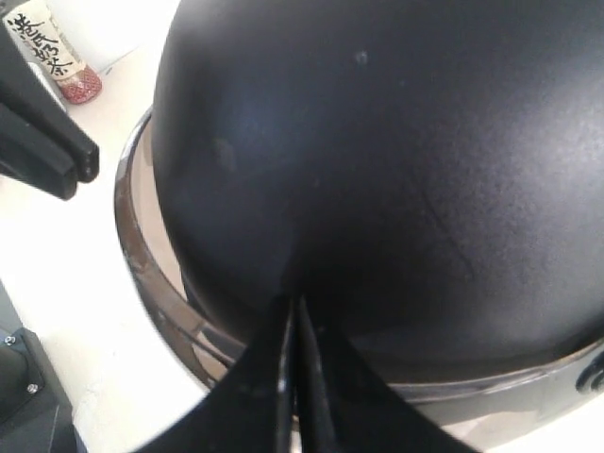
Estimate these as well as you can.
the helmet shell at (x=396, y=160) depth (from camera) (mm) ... 101
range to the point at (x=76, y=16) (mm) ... 776
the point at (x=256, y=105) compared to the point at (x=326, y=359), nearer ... point at (x=326, y=359)
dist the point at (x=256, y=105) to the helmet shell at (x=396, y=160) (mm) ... 35
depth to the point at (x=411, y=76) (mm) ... 98
